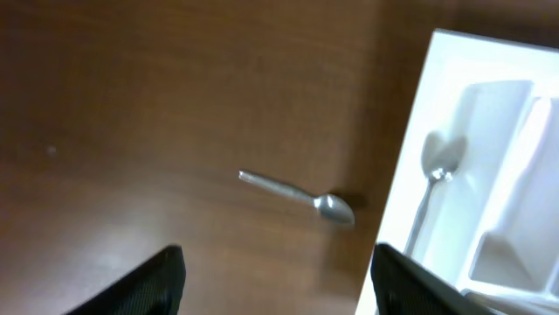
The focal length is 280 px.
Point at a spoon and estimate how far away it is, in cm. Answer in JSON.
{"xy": [333, 208], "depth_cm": 31.7}
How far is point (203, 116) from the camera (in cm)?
30.2
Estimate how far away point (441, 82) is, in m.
0.280
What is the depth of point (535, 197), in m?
0.299
